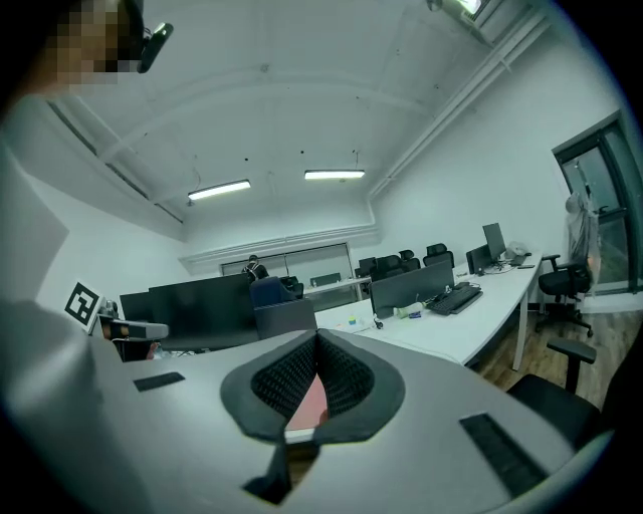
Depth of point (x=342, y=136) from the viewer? ~238.4 cm.
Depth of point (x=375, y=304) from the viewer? ~89.8 cm.
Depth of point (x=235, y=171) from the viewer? ~265.2 cm.
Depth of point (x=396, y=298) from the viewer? ~91.9 cm.
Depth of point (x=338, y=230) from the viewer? ~370.5 cm.
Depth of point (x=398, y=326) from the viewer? ~74.4 cm.
